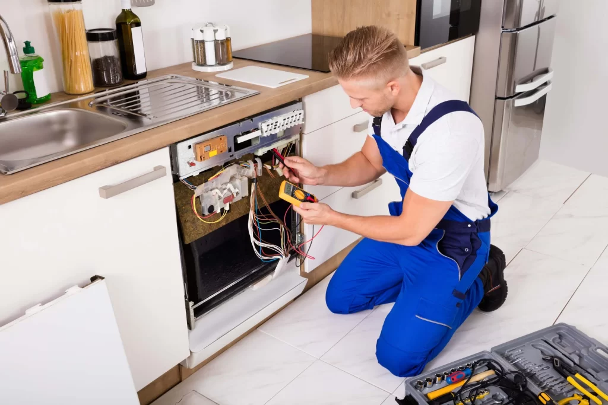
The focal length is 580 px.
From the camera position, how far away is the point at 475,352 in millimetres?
2049

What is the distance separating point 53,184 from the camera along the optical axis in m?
1.28

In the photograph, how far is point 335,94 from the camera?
2.10 metres

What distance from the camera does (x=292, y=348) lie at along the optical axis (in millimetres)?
2062

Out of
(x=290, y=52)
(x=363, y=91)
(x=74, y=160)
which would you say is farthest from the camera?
(x=290, y=52)

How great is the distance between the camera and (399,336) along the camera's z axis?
189cm

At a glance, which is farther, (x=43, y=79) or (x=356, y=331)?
(x=356, y=331)

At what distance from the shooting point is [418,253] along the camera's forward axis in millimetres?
1940

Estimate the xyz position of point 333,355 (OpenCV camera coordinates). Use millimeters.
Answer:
(103, 538, 2029)

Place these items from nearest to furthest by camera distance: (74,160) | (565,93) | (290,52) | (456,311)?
(74,160)
(456,311)
(290,52)
(565,93)

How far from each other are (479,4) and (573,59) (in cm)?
91

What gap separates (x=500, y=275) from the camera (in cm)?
216

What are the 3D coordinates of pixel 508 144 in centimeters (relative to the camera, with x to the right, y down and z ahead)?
(106, -30, 298)

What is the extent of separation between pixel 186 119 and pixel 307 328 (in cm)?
97

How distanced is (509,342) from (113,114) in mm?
1472

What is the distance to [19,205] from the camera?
1243 mm

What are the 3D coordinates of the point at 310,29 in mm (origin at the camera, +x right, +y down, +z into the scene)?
(33, -829, 2762)

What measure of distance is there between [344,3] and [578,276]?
155cm

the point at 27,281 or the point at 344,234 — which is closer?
the point at 27,281

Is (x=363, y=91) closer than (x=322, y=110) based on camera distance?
Yes

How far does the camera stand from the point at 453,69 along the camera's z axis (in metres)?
2.75

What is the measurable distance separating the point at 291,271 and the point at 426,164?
834 mm

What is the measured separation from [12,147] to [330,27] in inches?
61.1
